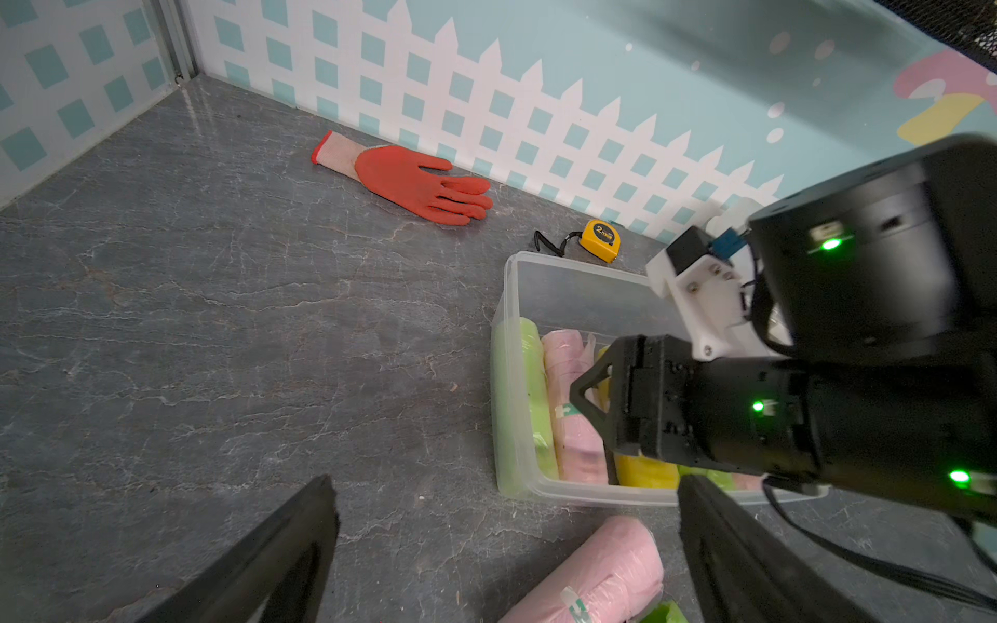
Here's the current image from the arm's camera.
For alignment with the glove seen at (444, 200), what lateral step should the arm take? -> Left 7.7cm.
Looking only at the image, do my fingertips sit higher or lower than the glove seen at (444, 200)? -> Lower.
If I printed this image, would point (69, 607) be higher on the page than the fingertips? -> No.
